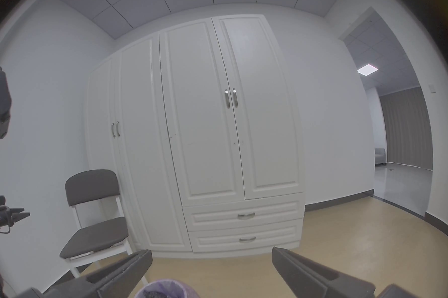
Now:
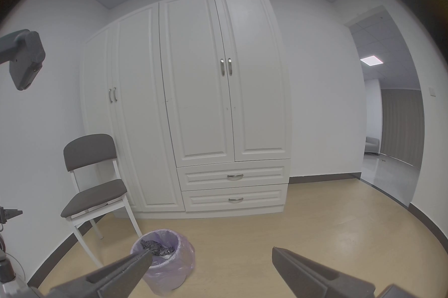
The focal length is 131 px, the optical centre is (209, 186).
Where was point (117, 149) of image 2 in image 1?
[121, 186]
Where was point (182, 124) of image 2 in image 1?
[187, 162]
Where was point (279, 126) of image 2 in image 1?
[291, 157]
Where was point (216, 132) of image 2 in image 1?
[224, 169]
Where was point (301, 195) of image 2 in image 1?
[316, 225]
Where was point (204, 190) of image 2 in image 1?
[212, 231]
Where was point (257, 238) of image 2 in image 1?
[272, 281]
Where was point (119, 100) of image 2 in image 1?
[122, 135]
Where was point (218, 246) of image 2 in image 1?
[229, 293]
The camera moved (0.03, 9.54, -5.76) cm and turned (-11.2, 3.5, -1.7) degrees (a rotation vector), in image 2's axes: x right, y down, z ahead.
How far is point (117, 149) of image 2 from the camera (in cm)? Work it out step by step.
Match in image 1: (121, 186)
Lens distortion: too large to triangulate
Depth by eye ≈ 85.9 cm
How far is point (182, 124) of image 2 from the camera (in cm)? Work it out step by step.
Match in image 1: (187, 162)
Lens distortion: small
Corrected for the turn = (187, 162) rotated by (11.2, -3.5, 1.7) degrees = (178, 133)
Disparity in y = 133 − 124 = 9 px, too small to triangulate
Depth by eye ≈ 77.2 cm
